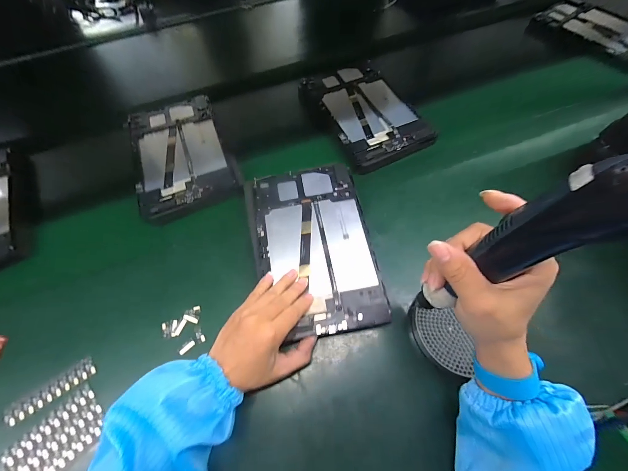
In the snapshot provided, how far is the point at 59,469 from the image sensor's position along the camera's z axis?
0.307 m

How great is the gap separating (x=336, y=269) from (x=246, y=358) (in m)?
0.151

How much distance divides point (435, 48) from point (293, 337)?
0.820 meters

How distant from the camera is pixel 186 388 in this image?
0.269m

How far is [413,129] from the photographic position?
1.604 ft

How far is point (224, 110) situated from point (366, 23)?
1.764 feet

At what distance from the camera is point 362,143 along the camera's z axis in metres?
0.481

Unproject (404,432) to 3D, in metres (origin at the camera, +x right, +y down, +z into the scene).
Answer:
(0.100, 0.219, 0.321)

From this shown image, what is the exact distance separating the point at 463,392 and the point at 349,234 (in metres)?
0.215

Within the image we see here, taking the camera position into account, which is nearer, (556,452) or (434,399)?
(556,452)

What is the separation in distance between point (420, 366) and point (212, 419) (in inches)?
9.21

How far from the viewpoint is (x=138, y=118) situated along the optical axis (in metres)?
0.532

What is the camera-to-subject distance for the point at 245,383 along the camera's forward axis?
294mm

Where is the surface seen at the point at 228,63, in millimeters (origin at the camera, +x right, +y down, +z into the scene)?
(-346, -696, 1169)

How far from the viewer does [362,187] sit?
0.467m

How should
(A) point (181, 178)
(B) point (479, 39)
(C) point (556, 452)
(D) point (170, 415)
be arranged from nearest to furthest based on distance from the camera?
(C) point (556, 452) < (D) point (170, 415) < (A) point (181, 178) < (B) point (479, 39)

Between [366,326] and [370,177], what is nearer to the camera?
[366,326]

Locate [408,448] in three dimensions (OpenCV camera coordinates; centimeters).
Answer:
(10.3, 23.1, 31.4)

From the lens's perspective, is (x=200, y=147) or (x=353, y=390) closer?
(x=353, y=390)

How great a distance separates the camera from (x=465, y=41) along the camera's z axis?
0.723 m

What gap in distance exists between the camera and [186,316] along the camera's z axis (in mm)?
373

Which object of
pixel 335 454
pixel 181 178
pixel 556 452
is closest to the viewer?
pixel 556 452

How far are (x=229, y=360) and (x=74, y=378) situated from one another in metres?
0.210
